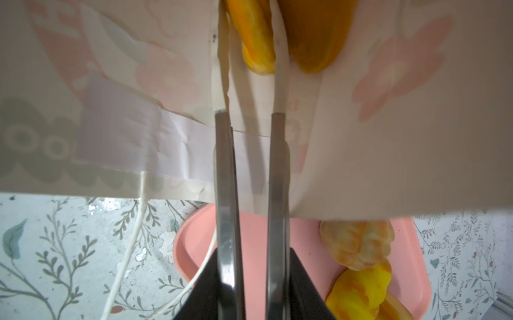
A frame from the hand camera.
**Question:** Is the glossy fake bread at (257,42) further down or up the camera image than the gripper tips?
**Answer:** up

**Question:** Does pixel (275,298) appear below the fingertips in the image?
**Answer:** yes

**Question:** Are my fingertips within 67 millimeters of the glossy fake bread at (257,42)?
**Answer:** no

